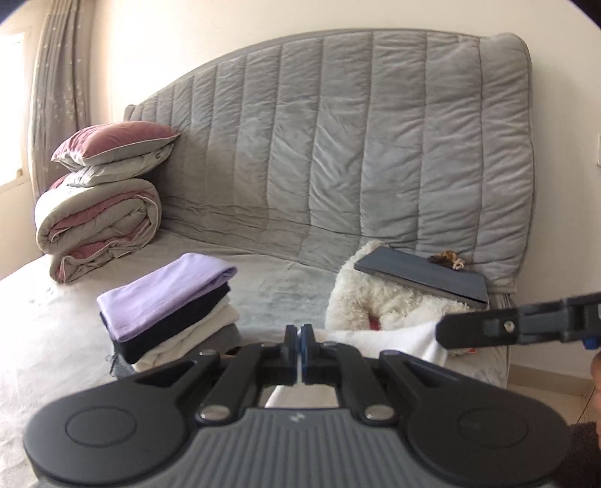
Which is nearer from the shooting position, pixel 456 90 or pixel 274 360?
pixel 274 360

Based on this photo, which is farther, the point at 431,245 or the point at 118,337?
the point at 431,245

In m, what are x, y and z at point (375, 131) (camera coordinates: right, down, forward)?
(0.180, -0.306, 0.579)

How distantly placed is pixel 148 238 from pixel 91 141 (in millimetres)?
430

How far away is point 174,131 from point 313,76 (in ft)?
2.074

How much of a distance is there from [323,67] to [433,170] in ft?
1.315

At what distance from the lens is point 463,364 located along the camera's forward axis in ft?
1.280

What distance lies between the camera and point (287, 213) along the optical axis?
2.496 feet

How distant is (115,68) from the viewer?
1.251 m

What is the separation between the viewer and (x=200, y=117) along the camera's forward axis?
88.9cm

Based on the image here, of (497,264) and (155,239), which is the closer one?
(497,264)

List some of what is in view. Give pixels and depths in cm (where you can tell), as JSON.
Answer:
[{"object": "bed", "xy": [286, 285], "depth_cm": 63.8}, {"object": "white garment", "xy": [394, 340]}]

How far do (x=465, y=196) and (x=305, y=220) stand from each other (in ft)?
1.340

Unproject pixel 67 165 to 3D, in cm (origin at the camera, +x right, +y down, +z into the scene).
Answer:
(-108.7, -46.7, 93.0)

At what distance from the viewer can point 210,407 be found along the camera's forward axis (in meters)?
0.061

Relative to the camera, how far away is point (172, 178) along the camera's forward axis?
1.007m

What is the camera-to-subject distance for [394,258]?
548 mm

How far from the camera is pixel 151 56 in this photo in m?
1.029
